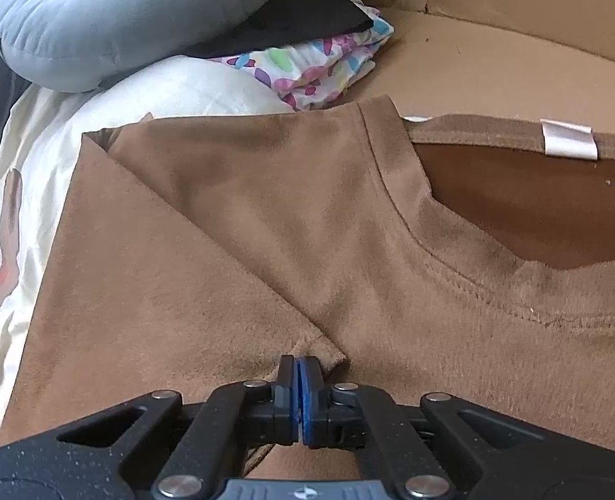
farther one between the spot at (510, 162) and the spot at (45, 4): The spot at (45, 4)
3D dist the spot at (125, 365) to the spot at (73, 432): 12.4 centimetres
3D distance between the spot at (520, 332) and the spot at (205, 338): 12.4 centimetres
